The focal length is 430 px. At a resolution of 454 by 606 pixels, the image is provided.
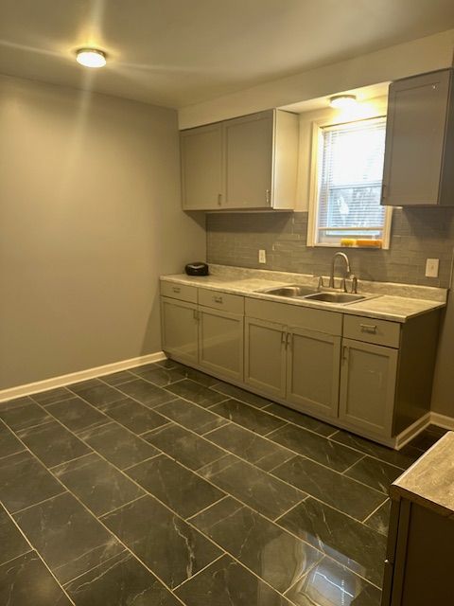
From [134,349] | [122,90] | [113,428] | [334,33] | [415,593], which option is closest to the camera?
[415,593]

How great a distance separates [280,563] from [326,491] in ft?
1.86

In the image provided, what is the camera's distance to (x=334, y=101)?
10.1ft

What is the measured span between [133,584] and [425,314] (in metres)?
2.17

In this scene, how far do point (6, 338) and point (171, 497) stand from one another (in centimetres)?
201

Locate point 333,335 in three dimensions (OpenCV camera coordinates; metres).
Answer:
(0.70, 0.21, 2.81)

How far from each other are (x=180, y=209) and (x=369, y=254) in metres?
2.00

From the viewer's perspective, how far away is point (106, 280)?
3.89 meters

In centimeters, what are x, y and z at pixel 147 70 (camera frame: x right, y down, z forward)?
(-58, -167, 307)

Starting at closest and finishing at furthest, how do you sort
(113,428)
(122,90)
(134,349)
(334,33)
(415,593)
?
(415,593)
(334,33)
(113,428)
(122,90)
(134,349)

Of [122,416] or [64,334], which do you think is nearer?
[122,416]

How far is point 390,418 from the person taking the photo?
102 inches

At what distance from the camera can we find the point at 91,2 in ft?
6.95

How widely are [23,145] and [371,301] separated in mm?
2834

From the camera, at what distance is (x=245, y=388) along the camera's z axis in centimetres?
356

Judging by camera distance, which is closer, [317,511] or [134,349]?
[317,511]

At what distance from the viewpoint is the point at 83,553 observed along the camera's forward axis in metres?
1.83

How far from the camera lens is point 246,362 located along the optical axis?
347 cm

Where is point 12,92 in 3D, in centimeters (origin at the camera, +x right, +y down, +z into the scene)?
(-159, -157, 318)

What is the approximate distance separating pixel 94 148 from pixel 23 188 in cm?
71

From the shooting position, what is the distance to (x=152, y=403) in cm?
332

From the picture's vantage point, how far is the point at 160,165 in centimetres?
412

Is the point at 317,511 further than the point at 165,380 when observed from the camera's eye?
No
